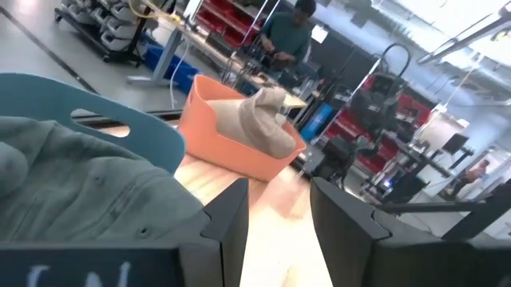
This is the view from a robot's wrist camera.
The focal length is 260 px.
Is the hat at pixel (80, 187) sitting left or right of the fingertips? Left.
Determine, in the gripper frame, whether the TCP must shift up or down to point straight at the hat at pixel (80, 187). Down.
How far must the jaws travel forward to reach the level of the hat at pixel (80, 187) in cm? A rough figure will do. 7 cm.
